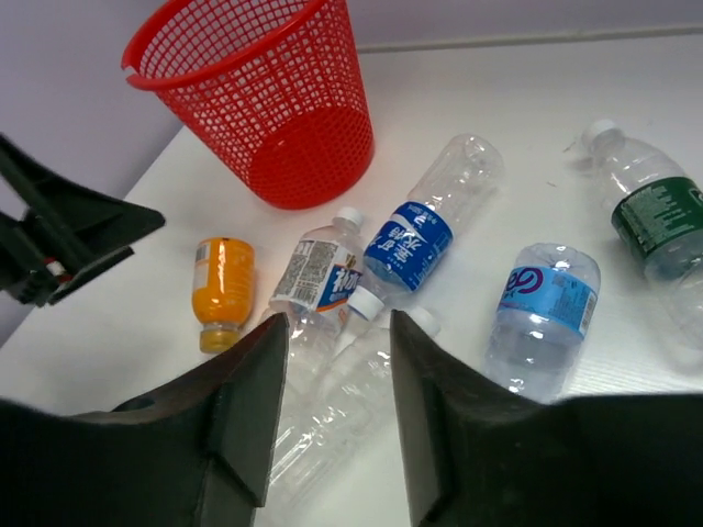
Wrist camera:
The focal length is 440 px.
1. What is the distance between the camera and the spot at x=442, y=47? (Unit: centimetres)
64.9
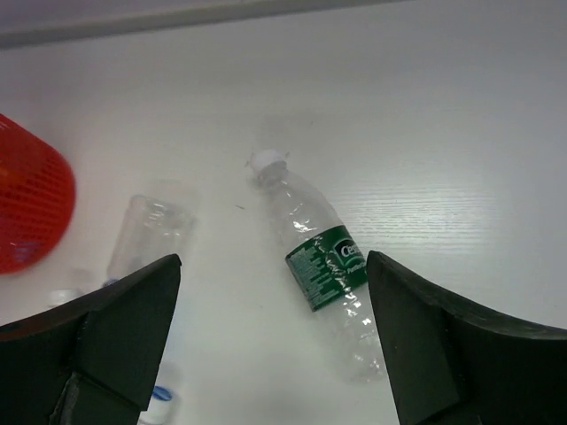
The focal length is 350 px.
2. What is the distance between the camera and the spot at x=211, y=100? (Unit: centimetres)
41.4
